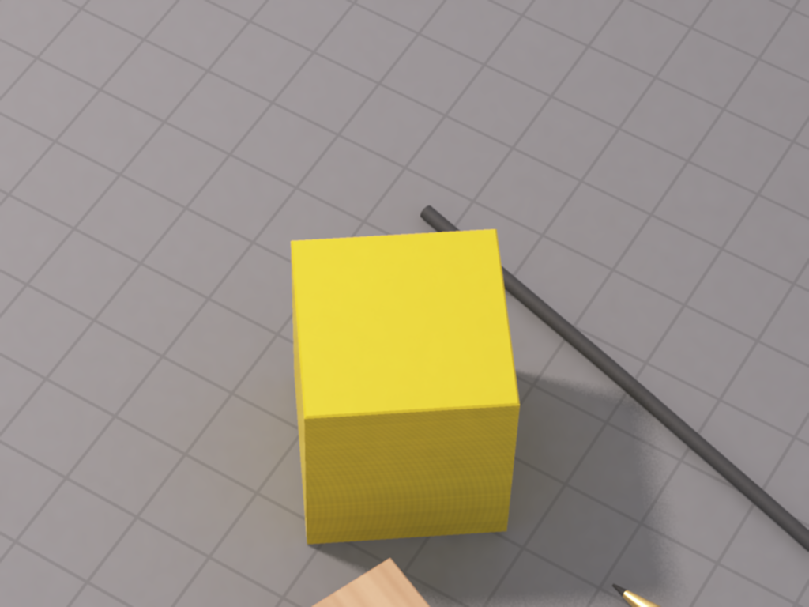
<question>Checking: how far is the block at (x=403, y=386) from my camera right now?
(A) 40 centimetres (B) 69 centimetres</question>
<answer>B</answer>
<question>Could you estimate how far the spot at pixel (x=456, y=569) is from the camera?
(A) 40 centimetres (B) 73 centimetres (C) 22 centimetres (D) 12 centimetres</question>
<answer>B</answer>
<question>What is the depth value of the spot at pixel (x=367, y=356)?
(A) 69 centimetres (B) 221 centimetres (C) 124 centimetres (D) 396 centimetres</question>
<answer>A</answer>
